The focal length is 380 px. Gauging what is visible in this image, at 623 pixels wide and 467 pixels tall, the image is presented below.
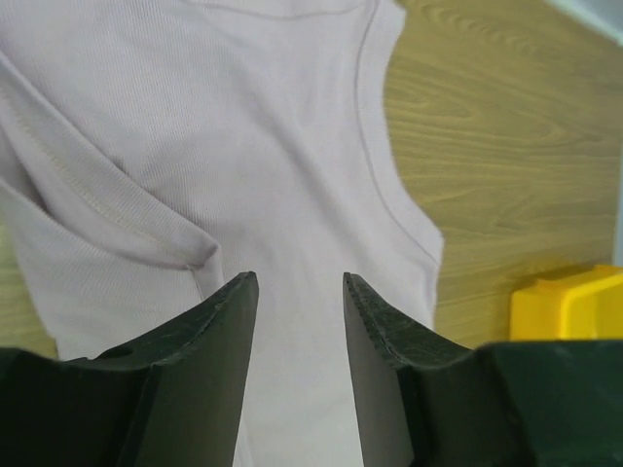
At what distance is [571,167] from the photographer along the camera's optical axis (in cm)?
47.1

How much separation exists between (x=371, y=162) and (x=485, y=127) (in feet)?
0.496

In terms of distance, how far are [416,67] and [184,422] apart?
32.2 cm

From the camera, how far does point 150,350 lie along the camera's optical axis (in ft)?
0.244

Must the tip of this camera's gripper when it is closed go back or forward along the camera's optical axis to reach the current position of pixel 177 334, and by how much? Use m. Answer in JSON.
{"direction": "back", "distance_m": 0.064}

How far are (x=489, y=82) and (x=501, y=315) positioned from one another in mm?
244

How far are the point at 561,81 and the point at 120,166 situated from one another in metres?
0.481

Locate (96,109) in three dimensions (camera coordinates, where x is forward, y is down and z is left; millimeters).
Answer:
(196, -67, 113)

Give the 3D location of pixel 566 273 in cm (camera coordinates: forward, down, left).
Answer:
(47.9, 4.4, -32.0)

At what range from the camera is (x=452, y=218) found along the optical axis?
0.355m

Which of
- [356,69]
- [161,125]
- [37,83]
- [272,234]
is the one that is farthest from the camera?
[356,69]

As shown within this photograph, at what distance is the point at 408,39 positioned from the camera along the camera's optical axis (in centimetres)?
30.7

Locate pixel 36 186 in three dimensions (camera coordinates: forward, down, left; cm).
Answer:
(18.5, -2.6, 13.7)

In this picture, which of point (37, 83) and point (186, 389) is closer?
point (186, 389)

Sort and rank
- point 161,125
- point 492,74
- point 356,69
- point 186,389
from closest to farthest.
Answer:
point 186,389
point 161,125
point 356,69
point 492,74

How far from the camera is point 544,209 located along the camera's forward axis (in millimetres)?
446

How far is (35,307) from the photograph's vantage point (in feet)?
0.624

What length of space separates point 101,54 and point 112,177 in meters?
0.062

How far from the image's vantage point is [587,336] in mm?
525

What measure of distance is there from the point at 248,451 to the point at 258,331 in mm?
85

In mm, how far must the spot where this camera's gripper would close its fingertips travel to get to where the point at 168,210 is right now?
110

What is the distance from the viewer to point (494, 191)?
0.389 m

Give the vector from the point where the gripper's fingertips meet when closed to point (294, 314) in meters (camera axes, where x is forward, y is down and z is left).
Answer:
(0.122, 0.038, 0.008)

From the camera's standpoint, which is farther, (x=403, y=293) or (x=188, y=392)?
(x=403, y=293)

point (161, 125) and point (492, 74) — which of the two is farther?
point (492, 74)

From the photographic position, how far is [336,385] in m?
0.298

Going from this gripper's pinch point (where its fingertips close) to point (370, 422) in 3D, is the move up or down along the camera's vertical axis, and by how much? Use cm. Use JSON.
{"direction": "down", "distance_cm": 2.3}
